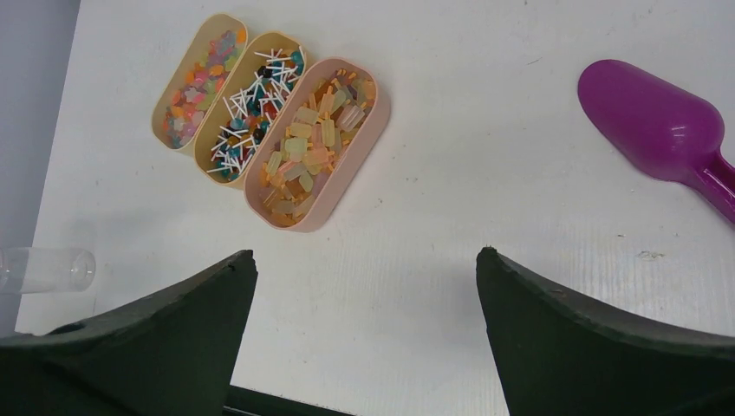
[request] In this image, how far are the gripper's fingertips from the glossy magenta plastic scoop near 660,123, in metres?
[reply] 0.262 m.
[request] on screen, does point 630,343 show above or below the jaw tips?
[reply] Below.
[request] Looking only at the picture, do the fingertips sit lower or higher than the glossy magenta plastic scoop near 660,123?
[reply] Lower.
